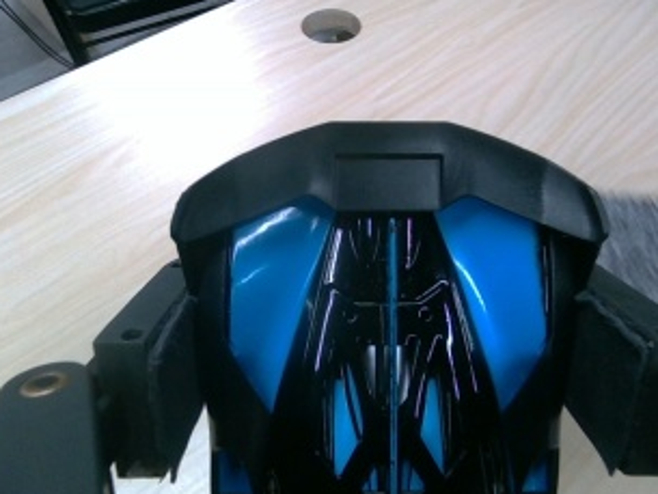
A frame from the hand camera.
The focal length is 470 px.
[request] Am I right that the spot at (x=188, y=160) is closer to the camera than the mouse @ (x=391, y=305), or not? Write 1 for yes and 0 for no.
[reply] 0
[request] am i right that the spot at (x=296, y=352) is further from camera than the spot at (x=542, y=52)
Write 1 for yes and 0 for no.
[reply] 0
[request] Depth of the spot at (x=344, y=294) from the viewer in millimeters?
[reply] 72 mm
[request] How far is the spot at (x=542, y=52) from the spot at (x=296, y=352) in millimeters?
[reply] 379 mm
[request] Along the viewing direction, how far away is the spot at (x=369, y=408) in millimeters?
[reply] 72 mm
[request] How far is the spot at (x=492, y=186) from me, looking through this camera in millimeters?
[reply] 72 mm
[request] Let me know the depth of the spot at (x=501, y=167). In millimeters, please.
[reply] 72 mm
